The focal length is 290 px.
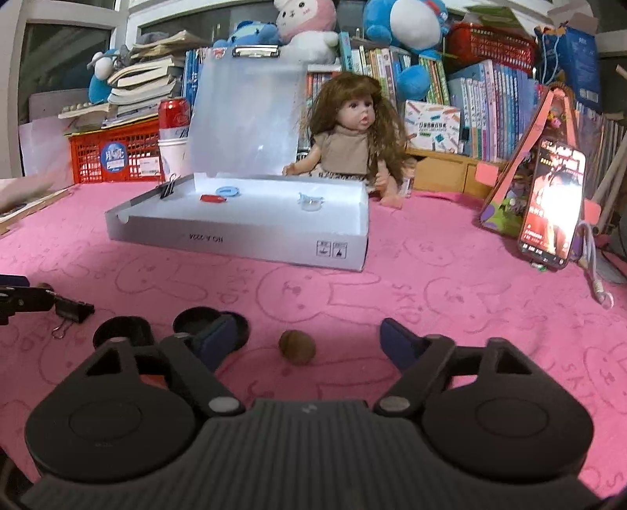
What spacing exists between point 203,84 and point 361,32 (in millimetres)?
429

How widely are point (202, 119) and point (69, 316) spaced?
0.47m

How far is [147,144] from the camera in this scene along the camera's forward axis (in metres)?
0.57

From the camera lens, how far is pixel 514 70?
1.448 feet

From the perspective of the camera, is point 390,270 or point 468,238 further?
point 468,238

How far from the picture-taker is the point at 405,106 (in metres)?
0.51

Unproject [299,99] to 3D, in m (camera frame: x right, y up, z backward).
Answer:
(-0.020, 0.289, -0.512)

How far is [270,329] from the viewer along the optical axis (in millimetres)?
190

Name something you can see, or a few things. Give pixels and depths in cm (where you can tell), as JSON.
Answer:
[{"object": "blue ring", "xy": [227, 190]}, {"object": "lit phone", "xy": [551, 203], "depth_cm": 27.4}, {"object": "doll", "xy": [352, 133], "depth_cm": 46.6}, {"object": "white box", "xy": [243, 231], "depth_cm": 26.2}]

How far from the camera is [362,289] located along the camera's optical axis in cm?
23.9

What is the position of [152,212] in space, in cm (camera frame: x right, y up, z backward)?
(-22.2, 5.3, -37.0)

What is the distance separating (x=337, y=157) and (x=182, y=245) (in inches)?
12.60

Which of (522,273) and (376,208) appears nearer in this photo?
(522,273)

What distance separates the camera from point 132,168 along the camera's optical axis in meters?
0.60

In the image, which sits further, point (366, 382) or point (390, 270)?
point (390, 270)

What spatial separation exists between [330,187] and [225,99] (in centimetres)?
29.4

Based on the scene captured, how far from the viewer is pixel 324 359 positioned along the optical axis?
0.553 feet

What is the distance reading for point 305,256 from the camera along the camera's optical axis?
263 millimetres
